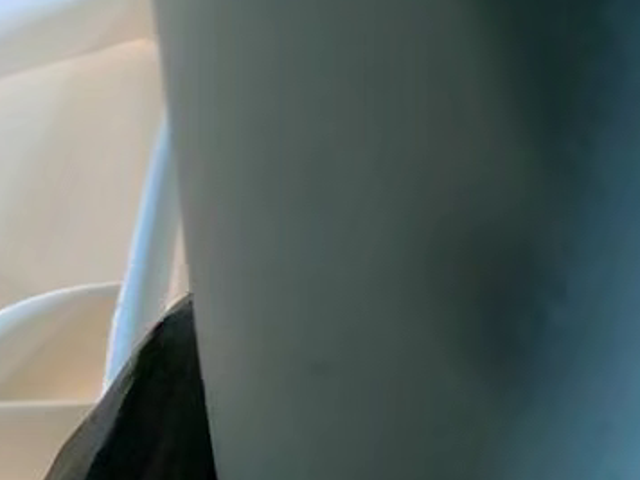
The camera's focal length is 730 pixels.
Operator: Looking at this photo, what's the depth of the surface at <214, 453> in centimetres? Return JSON.
Robot: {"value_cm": 6.2}
Operator: From where this photo was taken, how far away is the surface at <297, 146> in centimetres? Return JSON.
Robot: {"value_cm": 4.6}
Operator: How far is the surface at <385, 101> from me, looking through this camera in centimetres? Return JSON.
Robot: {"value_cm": 4.2}
Operator: Checking: how far is the surface at <504, 150> from my camera right now in centimetres? Return JSON.
Robot: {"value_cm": 4.2}
Operator: Distance of the surface at <112, 437> from camera < 3 cm? Return JSON.
Robot: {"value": false}
Operator: Please tell me the depth of the surface at <401, 112> as seen from the camera. (Unit: centimetres) Return JSON.
Robot: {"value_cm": 4.2}
Operator: Range to the surface at <279, 8> in centimetres? Return JSON.
Robot: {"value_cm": 4.2}
